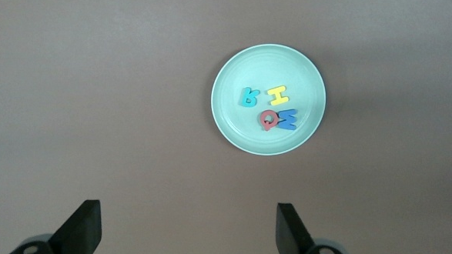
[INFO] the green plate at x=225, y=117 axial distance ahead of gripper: 39.3 cm
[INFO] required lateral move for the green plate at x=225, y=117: right
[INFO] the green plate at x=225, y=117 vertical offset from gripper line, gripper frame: 0.5 cm up
